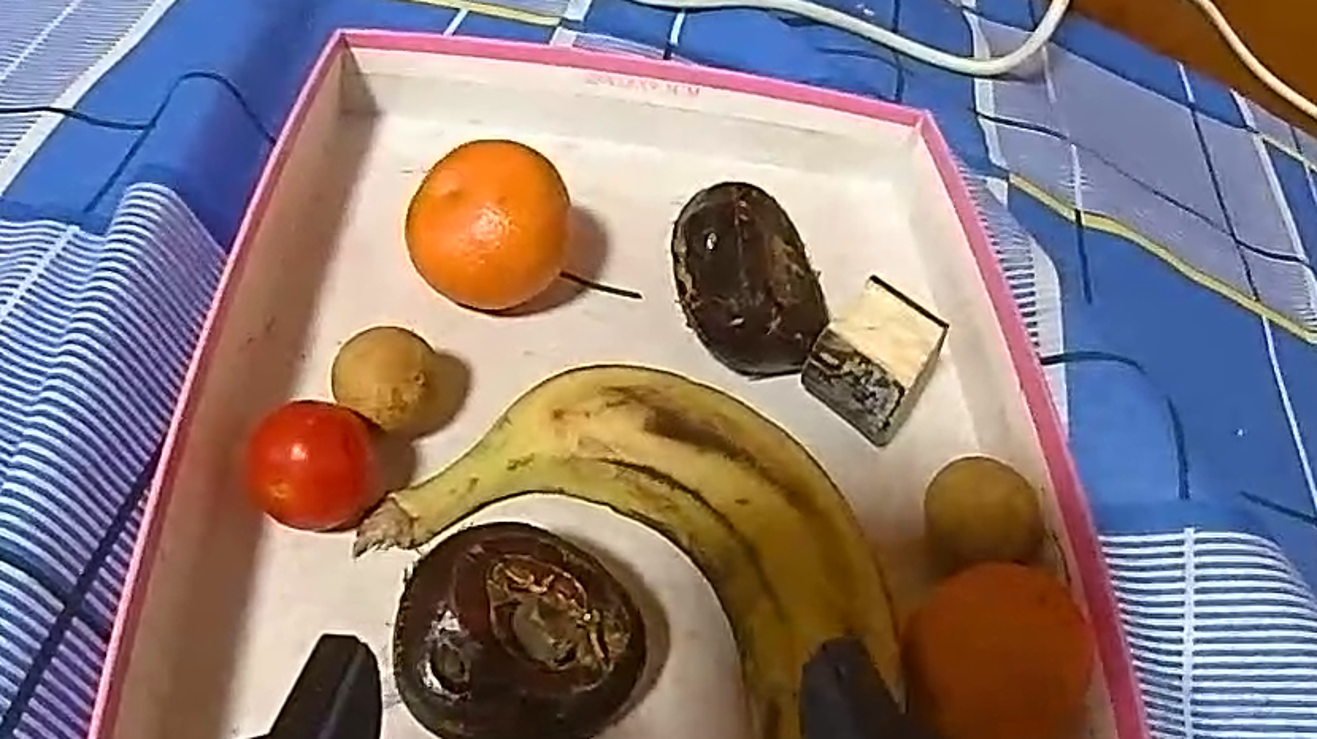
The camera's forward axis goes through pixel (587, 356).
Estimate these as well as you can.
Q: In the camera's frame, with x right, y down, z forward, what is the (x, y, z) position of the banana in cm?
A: (1.4, 1.0, 19.5)
